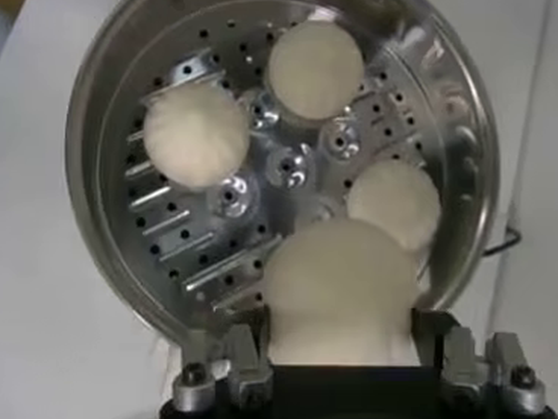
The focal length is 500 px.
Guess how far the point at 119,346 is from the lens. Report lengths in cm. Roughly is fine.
50
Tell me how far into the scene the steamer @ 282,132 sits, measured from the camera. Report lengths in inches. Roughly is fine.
16
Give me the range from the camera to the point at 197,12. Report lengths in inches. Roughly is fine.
16
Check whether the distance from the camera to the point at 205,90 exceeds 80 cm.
Nope.
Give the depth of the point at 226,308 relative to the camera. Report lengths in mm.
381
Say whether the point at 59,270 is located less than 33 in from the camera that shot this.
Yep.
